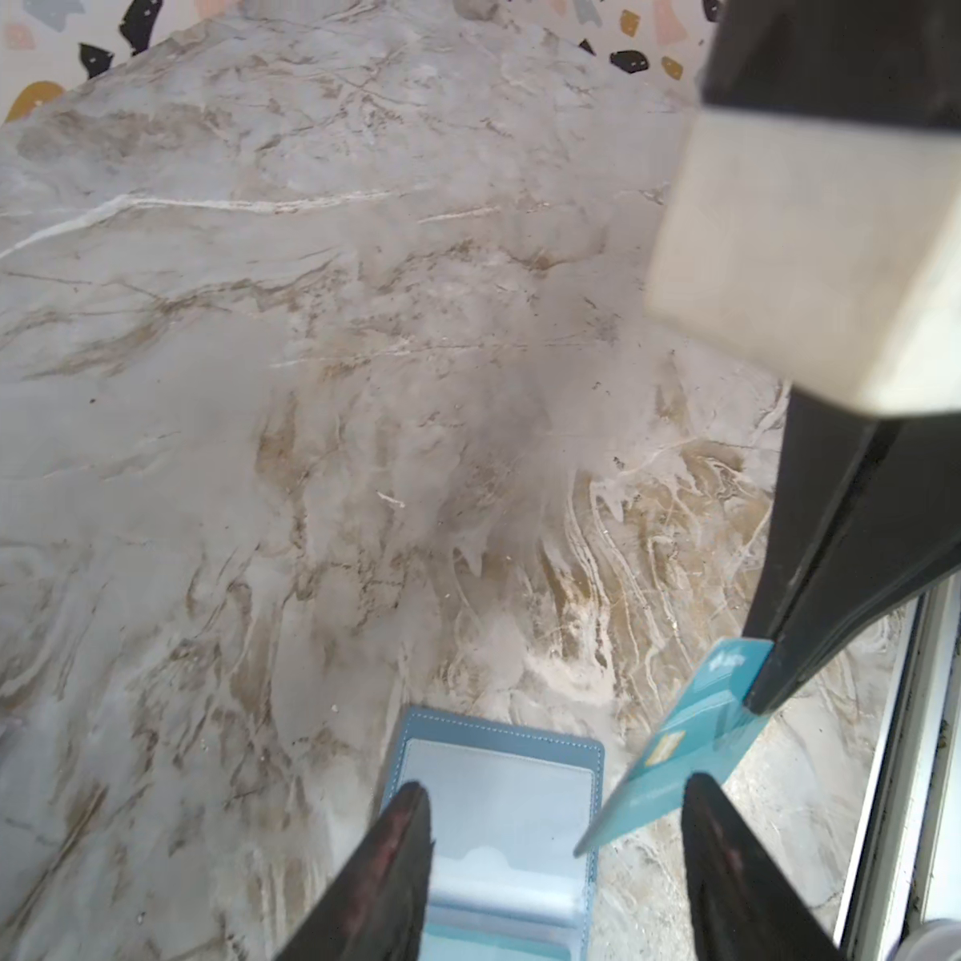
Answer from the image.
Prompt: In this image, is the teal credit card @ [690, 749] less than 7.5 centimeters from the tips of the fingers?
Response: Yes

